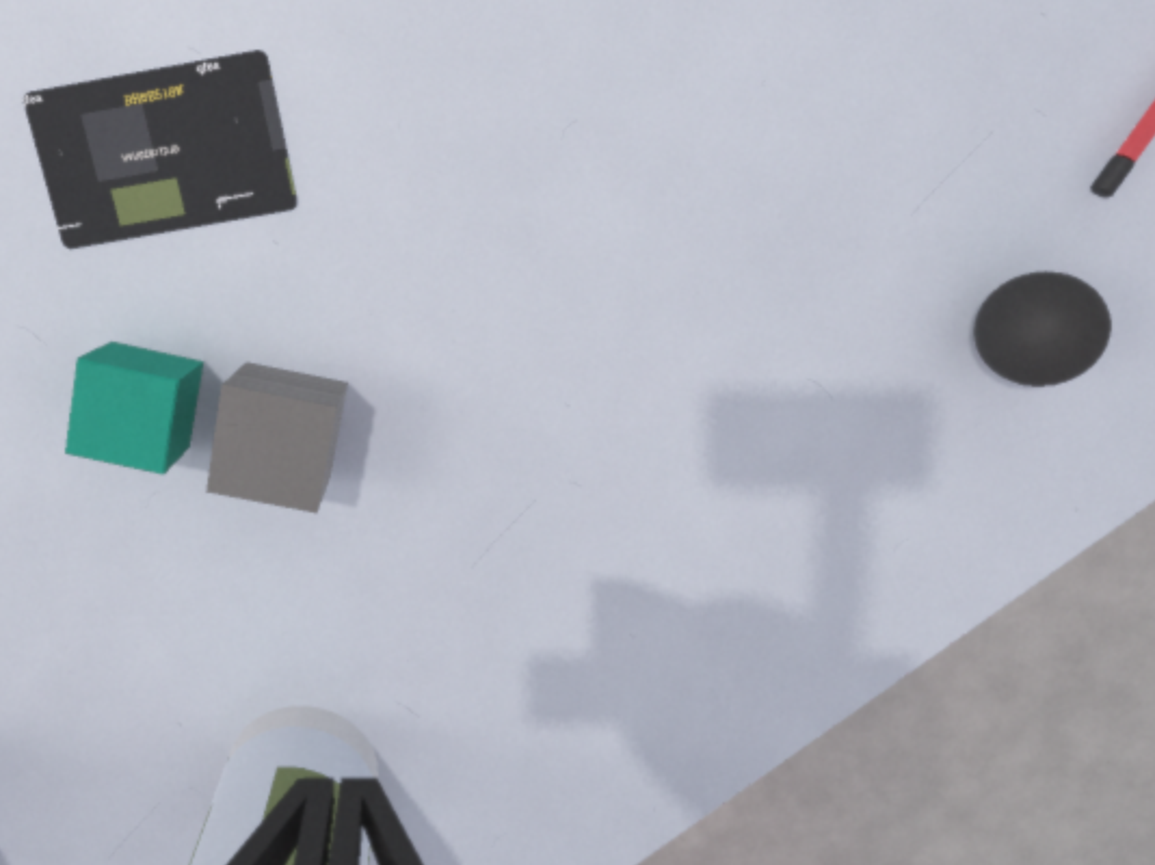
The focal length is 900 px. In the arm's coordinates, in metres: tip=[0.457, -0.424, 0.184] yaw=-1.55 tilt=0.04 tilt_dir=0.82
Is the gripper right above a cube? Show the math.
Cube: at (275, 437)
Going straight down, the gripper lands at: (405, 391)
Error right in the image ≈ -0.042 m
Error up in the image ≈ -0.007 m
Image right, in the arm's axes = (cos(yaw), sin(yaw)) = (cos(-1.55), sin(-1.55)) = (0.021, -1.000)
Image up, in the arm's axes = (-sin(yaw), cos(yaw)) = (1.000, 0.021)
Move = error right * image right + error up * image up = -0.042 * (0.021, -1.000) + (-0.007) * (1.000, 0.021) = (-0.008, 0.042) m
Goal = tip + move = (0.457, -0.424) + (-0.008, 0.042) = (0.449, -0.382) m
Distance to move = sqrt((-0.008)^2 + 0.042^2) = 0.043 m
Lined up (within 0.02 m)? 0.043 >= 0.02, so no
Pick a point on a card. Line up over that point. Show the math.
Card: at (163, 150)
Going straight down, the gripper lands at: (405, 391)
Error right in the image ≈ -0.083 m
Error up in the image ≈ 0.086 m
Image right, in the arm's axes = (cos(yaw), sin(yaw)) = (cos(-1.55), sin(-1.55)) = (0.021, -1.000)
Image up, in the arm's axes = (-sin(yaw), cos(yaw)) = (1.000, 0.021)
Move = error right * image right + error up * image up = -0.083 * (0.021, -1.000) + 0.086 * (1.000, 0.021) = (0.084, 0.085) m
Goal = tip + move = (0.457, -0.424) + (0.084, 0.085) = (0.541, -0.339) m
Distance to move = sqrt(0.084^2 + 0.085^2) = 0.120 m
Lined up before moving (within 0.02 m)? 0.120 >= 0.02, so no
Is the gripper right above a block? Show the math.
Block: at (133, 407)
Going straight down, the gripper lands at: (405, 391)
Error right in the image ≈ -0.090 m
Error up in the image ≈ 0.002 m
Image right, in the arm's axes = (cos(yaw), sin(yaw)) = (cos(-1.55), sin(-1.55)) = (0.021, -1.000)
Image up, in the arm's axes = (-sin(yaw), cos(yaw)) = (1.000, 0.021)
Move = error right * image right + error up * image up = -0.090 * (0.021, -1.000) + 0.002 * (1.000, 0.021) = (0.000, 0.090) m
Goal = tip + move = (0.457, -0.424) + (0.000, 0.090) = (0.457, -0.334) m
Distance to move = sqrt(0.000^2 + 0.090^2) = 0.090 m
Lined up (within 0.02 m)? 0.090 >= 0.02, so no
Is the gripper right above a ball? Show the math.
Ball: at (1043, 329)
Going straight down, the gripper lands at: (405, 391)
Error right in the image ≈ 0.211 m
Error up in the image ≈ 0.031 m
Image right, in the arm's axes = (cos(yaw), sin(yaw)) = (cos(-1.55), sin(-1.55)) = (0.021, -1.000)
Image up, in the arm's axes = (-sin(yaw), cos(yaw)) = (1.000, 0.021)
Move = error right * image right + error up * image up = 0.211 * (0.021, -1.000) + 0.031 * (1.000, 0.021) = (0.035, -0.210) m
Goal = tip + move = (0.457, -0.424) + (0.035, -0.210) = (0.492, -0.634) m
Distance to move = sqrt(0.035^2 + (-0.210)^2) = 0.213 m
Lined up (within 0.02 m)? 0.213 >= 0.02, so no
